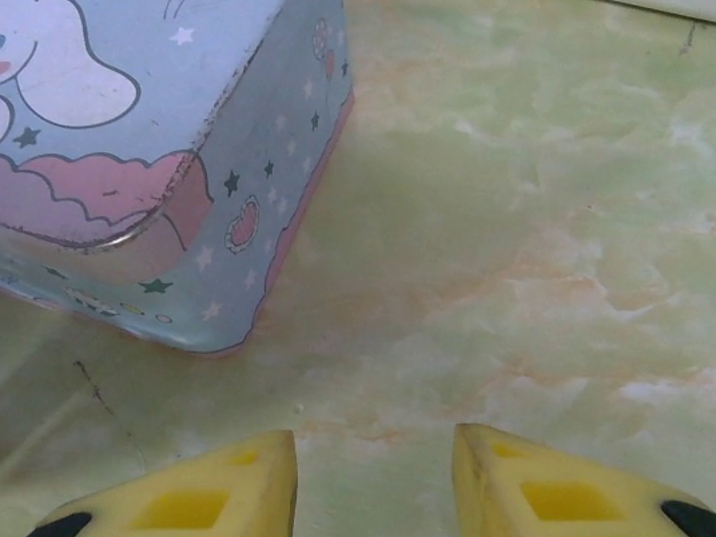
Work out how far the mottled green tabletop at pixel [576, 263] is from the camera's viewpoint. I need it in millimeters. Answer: Approximately 169 millimeters.
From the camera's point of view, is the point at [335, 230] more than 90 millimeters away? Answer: Yep.
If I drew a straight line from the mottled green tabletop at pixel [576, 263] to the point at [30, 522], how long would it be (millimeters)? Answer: Approximately 179 millimeters.
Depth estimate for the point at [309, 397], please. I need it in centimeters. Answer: Approximately 15.6 centimeters.
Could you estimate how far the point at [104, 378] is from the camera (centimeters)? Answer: Approximately 16.5 centimeters.
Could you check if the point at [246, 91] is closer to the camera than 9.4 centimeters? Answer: Nope.
